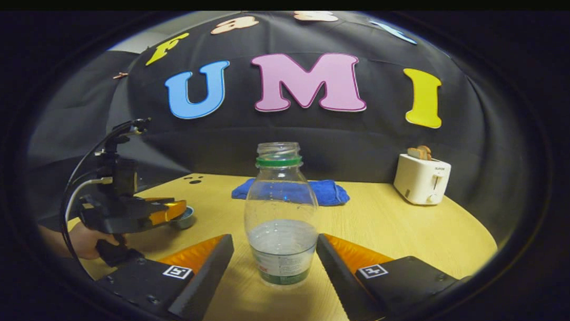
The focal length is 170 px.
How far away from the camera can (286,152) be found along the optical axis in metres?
0.131

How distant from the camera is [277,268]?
13.1cm

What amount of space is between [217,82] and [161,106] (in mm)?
323

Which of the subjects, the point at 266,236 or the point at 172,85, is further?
the point at 172,85

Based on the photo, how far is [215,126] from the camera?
595mm

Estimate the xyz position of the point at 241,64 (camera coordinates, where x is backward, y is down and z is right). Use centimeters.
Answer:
(-50.3, -40.3, -14.8)

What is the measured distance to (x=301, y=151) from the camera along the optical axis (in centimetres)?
58.8

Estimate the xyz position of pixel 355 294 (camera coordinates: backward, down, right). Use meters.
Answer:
(-0.056, 0.079, 0.041)

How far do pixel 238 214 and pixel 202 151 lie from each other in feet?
1.341

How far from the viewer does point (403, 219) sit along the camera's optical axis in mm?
309

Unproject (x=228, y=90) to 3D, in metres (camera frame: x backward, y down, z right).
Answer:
(-0.541, -0.295, -0.200)

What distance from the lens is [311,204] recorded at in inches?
5.21

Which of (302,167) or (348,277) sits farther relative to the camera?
(302,167)

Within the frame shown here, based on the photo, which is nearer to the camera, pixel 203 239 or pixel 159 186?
pixel 203 239

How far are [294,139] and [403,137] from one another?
40.2 cm

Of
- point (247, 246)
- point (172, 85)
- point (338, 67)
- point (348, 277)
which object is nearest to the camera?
point (348, 277)

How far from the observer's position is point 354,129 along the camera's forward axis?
528 millimetres

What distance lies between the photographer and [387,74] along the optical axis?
16.87 inches

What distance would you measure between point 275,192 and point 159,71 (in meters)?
0.896

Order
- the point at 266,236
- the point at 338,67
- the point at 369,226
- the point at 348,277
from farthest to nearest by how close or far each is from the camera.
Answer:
the point at 338,67
the point at 369,226
the point at 266,236
the point at 348,277

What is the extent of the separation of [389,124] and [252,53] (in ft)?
1.813

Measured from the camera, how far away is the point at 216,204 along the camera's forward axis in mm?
423

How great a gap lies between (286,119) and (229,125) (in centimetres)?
21.2
